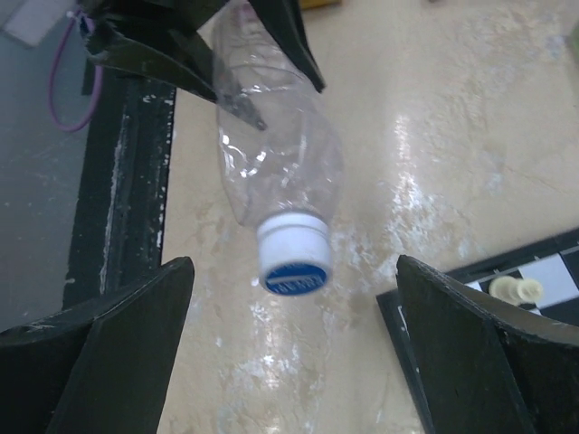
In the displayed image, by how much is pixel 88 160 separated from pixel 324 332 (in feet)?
1.122

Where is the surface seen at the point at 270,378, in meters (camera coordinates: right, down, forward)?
(-0.025, 0.150, 0.340)

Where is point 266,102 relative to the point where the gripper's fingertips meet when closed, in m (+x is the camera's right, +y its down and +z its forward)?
(-0.013, -0.075, 0.019)

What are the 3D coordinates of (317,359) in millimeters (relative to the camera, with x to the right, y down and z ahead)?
(19, 129, 335)

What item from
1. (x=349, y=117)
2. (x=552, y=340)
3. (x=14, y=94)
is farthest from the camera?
(x=14, y=94)

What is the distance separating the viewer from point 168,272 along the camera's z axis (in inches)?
4.90

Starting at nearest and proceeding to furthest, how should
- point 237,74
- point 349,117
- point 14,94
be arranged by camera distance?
point 237,74
point 349,117
point 14,94

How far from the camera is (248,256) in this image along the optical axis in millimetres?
370

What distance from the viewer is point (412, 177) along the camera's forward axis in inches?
14.02

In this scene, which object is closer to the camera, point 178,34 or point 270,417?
point 178,34

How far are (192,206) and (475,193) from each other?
29.3 cm

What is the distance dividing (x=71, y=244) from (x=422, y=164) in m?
0.397

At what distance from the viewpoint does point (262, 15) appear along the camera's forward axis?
18.4 centimetres

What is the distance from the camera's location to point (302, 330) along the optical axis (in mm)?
344

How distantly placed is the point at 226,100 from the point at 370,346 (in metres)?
0.253

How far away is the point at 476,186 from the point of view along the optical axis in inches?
13.47

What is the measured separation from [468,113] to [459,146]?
0.038 m

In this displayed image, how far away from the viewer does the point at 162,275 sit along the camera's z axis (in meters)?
0.120

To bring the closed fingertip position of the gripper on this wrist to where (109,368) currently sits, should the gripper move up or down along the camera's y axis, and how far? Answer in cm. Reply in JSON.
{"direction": "down", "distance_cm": 1.7}

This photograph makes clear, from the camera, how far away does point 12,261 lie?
0.415m

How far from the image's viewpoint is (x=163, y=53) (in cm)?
18.4

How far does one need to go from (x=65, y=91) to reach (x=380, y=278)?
17.96 inches

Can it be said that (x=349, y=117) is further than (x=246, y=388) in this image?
Yes

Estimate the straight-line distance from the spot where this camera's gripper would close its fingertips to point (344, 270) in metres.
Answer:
0.207

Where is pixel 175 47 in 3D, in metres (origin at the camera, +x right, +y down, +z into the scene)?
(-0.067, -0.097, 0.195)

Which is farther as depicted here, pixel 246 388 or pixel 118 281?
pixel 118 281

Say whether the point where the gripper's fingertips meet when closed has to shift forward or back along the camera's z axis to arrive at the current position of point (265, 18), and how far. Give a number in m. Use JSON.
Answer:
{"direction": "forward", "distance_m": 0.037}
